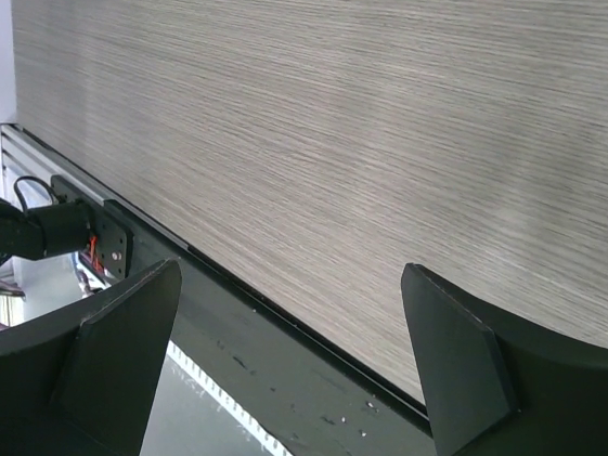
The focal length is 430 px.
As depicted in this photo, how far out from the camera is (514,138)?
216mm

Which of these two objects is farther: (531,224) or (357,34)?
(357,34)

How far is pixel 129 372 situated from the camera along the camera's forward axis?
10.6 cm

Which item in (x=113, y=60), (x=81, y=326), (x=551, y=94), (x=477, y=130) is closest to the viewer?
(x=81, y=326)

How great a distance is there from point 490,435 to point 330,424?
0.279 m

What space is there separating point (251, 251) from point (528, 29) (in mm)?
247

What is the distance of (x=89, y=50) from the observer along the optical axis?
0.464 meters

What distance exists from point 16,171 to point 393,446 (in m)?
0.698

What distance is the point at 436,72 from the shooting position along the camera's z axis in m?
0.234

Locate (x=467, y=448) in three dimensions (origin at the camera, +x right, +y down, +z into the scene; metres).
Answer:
(0.036, 0.049, 0.094)

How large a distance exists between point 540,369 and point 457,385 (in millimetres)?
37

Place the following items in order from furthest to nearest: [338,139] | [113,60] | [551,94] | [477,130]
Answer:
[113,60] > [338,139] > [477,130] > [551,94]

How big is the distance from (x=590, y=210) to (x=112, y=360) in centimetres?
21.2

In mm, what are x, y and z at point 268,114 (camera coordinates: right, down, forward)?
(-27, -86, 317)

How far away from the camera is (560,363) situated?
0.062 m

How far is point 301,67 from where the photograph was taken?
0.289 m

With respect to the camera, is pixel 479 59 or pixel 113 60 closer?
pixel 479 59

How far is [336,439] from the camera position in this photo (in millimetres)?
335

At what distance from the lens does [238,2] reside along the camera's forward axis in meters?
0.313

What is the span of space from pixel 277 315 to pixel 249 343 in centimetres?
4.7

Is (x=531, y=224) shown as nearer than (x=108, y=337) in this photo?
No

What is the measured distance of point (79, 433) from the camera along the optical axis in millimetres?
82

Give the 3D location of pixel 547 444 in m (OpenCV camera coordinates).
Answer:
(0.038, 0.034, 0.068)
